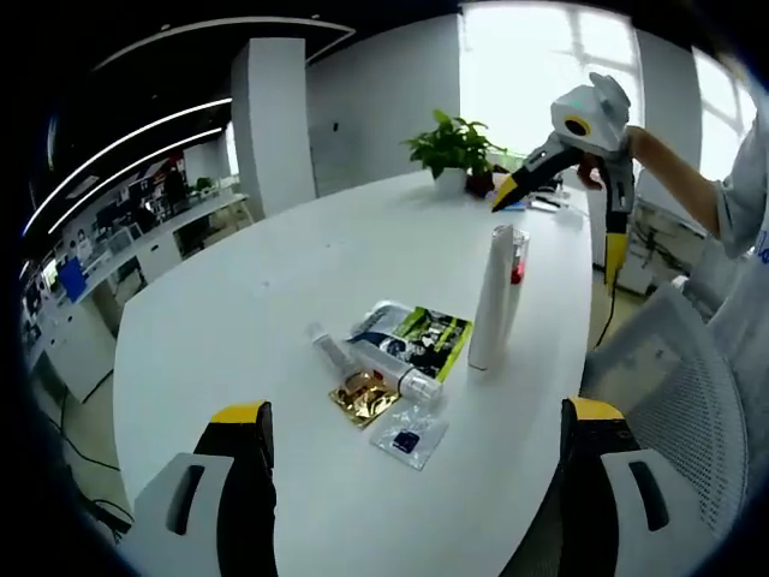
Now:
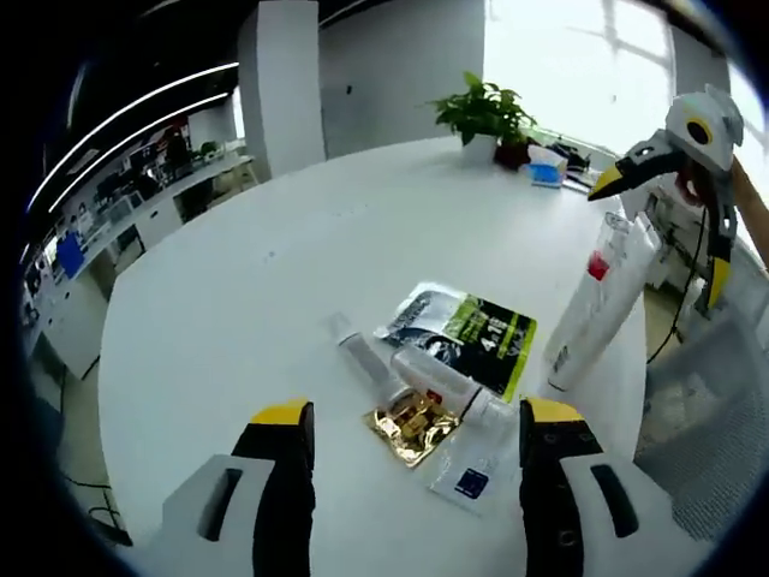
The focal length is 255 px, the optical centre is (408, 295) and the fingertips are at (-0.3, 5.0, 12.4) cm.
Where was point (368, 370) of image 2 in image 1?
[332, 357]
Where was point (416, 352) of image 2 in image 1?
[366, 345]
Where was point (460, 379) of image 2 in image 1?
[399, 363]
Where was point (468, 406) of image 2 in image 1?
[400, 380]
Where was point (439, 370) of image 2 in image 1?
[382, 357]
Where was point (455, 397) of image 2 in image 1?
[392, 374]
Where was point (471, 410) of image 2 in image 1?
[403, 383]
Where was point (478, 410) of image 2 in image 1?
[408, 383]
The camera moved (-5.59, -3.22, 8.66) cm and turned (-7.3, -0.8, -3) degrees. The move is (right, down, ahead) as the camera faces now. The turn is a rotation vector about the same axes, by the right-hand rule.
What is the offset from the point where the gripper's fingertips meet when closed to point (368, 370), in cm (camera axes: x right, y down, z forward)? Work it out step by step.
Same point in image 1: (332, 357)
Lens distortion: small
With the camera's turn undone = (332, 357) rotated by (7.3, 0.8, 3) degrees = (335, 319)
Shift in y = 319 − 370 = -51 px
Pixels from centre = 319 − 295 = 24 px
Depth = (focal length × move down − pixels from centre × move ahead) ÷ shift = (255 × (-3.22) − 24 × 8.66) ÷ (-51) = (-821.1 − 207.84) ÷ (-51) = -1028.94 ÷ (-51) = 20.2 cm
Right of the camera ≈ -3.4 cm
Down from the camera ≈ 6.1 cm
Offset = (right, down, depth) − fingertips = (-3.4, 6.1, 20.2) − (-0.3, 5.0, 12.4) = (-3.1, 1.1, 7.8) cm
Between the fingers? no
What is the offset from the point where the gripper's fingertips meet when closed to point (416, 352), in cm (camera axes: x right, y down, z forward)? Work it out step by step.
Same point in image 1: (366, 345)
Lens distortion: small
With the camera's turn undone = (366, 345) rotated by (7.3, 0.8, 3) degrees = (369, 310)
Shift in x = 369 − 416 = -47 px
Pixels from centre = 369 − 408 = -39 px
Depth = (focal length × move right − pixels from centre × move ahead) ÷ shift = (255 × (-5.59) − (-39) × 8.66) ÷ (-47) = (-1425.45 − (-337.74)) ÷ (-47) = -1087.71 ÷ (-47) = 23.1 cm
Right of the camera = (x − centre x) × depth ÷ focal length = (416 − 408) × 23.1 ÷ 255 = 0.7 cm
Down from the camera = (y − centre y) × depth ÷ focal length = (352 − 295) × 23.1 ÷ 255 = 5.2 cm
Offset = (right, down, depth) − fingertips = (0.7, 5.2, 23.1) − (-0.3, 5.0, 12.4) = (1.0, 0.2, 10.7) cm
Between the fingers? no
